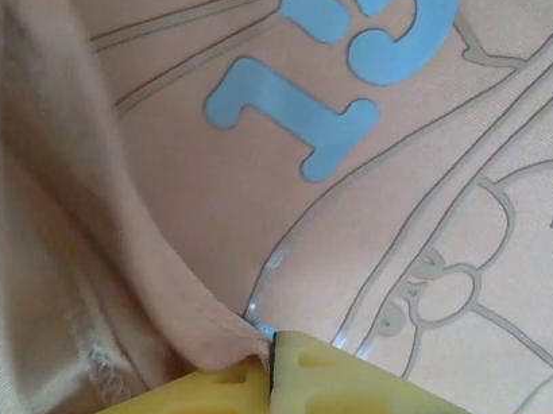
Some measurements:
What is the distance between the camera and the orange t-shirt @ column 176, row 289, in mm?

88

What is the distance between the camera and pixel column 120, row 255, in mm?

87

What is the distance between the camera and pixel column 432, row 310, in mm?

124

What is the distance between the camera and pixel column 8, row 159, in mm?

81

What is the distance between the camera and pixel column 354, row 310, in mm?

118

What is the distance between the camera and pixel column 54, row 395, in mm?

98

